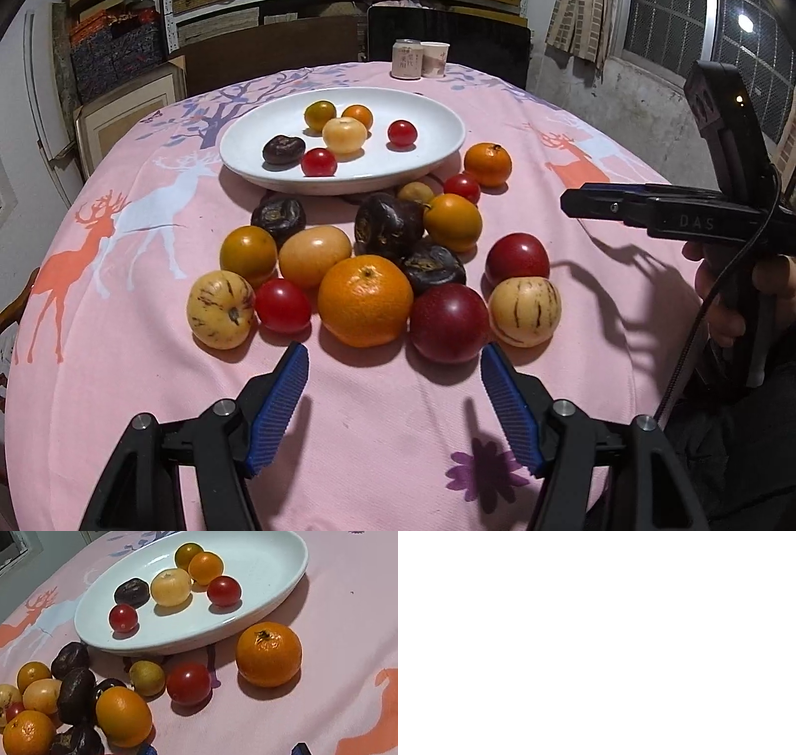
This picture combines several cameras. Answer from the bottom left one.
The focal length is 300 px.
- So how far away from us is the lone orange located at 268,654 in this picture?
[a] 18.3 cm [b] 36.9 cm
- a
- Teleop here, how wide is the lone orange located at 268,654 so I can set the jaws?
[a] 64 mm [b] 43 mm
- b
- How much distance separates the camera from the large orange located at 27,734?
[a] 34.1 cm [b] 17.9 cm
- b
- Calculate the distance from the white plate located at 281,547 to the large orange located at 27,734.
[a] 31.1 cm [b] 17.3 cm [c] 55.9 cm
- a
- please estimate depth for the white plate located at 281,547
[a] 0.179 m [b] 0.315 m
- b
